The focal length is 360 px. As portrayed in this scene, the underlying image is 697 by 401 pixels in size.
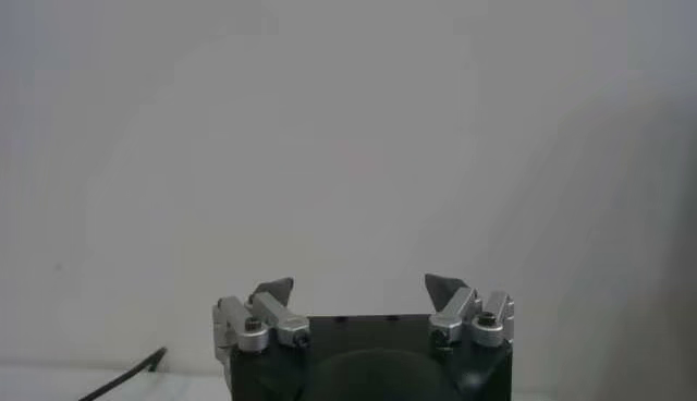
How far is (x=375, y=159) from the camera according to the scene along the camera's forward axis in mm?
414

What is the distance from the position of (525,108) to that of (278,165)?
0.950ft

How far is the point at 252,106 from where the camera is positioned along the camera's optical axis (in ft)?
1.32

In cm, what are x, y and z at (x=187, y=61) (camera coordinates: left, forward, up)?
(18.1, 39.6, 16.1)

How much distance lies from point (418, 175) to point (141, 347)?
408 millimetres

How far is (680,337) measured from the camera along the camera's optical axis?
0.45 meters

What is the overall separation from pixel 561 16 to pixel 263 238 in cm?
42.0

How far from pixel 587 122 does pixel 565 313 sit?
23.3cm

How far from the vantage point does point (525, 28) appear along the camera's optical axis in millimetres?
394

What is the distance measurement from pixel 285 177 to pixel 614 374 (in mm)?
488

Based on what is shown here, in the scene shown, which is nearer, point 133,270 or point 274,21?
point 274,21

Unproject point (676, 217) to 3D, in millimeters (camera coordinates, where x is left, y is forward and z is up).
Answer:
(-392, 427, -13)

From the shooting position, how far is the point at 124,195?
1.382 ft

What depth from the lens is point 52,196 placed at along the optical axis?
0.42 m

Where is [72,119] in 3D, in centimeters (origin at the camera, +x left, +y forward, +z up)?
(32.0, 40.8, 10.1)

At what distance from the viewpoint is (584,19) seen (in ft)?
1.29

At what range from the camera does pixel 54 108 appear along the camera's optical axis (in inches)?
15.97

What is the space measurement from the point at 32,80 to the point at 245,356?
0.46 meters

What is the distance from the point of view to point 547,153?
0.41 meters

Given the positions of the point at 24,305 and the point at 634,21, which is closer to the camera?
the point at 634,21

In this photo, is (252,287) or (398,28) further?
(252,287)
